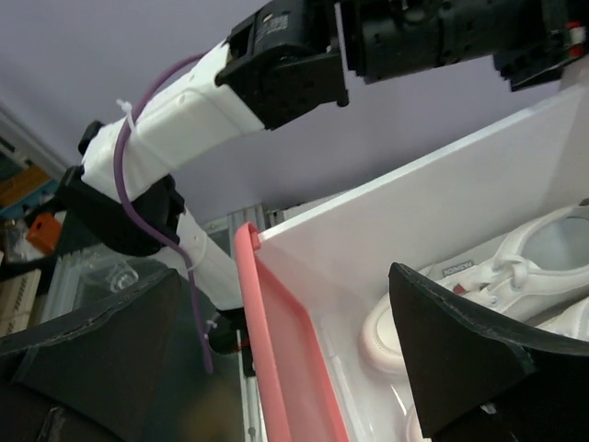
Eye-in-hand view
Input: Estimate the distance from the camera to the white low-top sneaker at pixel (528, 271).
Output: Approx. 275 mm.
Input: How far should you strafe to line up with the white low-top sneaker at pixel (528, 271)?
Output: Right by 183 mm.
